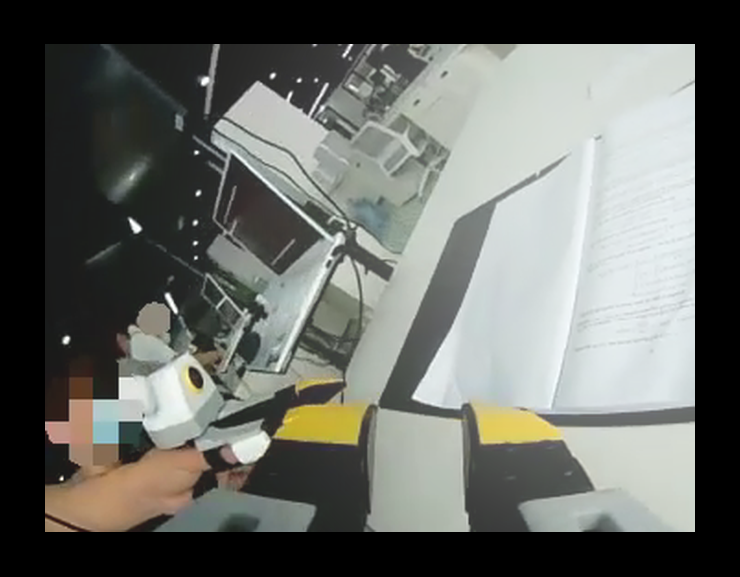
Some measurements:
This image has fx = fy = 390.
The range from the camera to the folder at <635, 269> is 9.1 inches.
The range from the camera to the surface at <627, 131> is 11.8 inches.
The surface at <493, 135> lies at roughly 27.6 inches from the camera.
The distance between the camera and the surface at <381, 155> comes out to 134.7 inches.
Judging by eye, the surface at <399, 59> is 169.1 inches from the camera.
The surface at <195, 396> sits 12.4 inches from the camera.
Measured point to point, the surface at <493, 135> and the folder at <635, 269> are 22.0 inches apart.
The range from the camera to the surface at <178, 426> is 11.5 inches.
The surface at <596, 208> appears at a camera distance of 11.8 inches.
